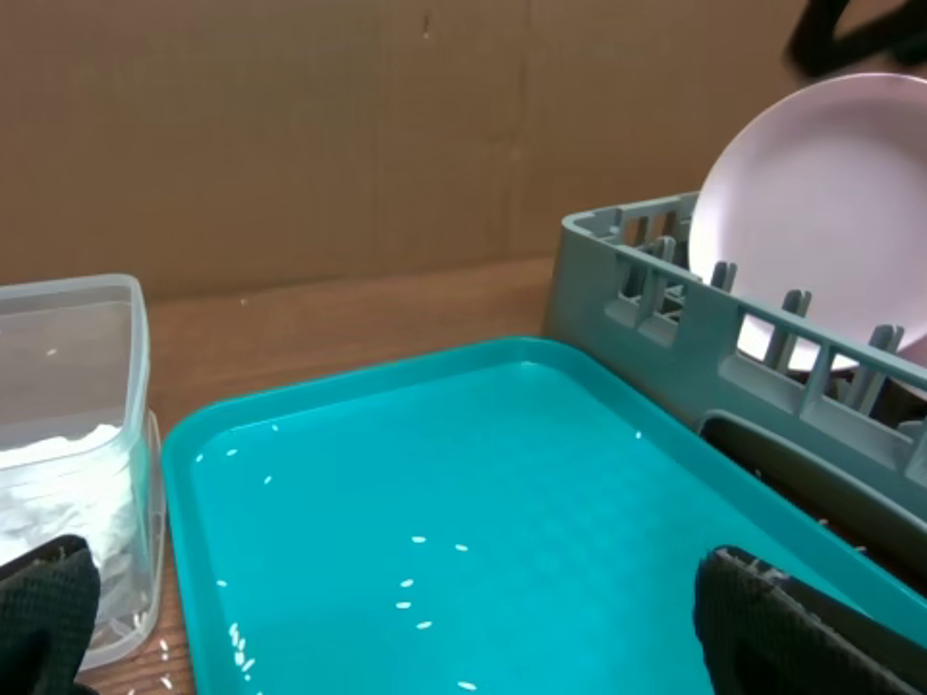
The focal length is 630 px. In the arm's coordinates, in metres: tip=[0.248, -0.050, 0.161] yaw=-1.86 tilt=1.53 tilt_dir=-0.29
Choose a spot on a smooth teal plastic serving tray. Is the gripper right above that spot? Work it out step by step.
Smooth teal plastic serving tray: at (450, 512)
Spot straight below the gripper: below the picture
Gap right in the picture ≈ 0.030 m
Gap up in the picture ≈ 0.190 m
Picture right, in the arm's axes = (cos(yaw), sin(yaw)) = (cos(-1.86), sin(-1.86)) = (-0.285, -0.958)
Picture up, in the arm's axes = (-sin(yaw), cos(yaw)) = (0.958, -0.285)
Move = gap right * picture right + gap up * picture up = 0.030 * (-0.285, -0.958) + 0.190 * (0.958, -0.285) = (0.173, -0.083) m
New position = tip + move = (0.248, -0.050) + (0.173, -0.083) = (0.421, -0.133) m
Distance to move = sqrt(0.173^2 + (-0.083)^2) = 0.192 m
Lined up (within 0.02 m)? 0.192 >= 0.02, so no
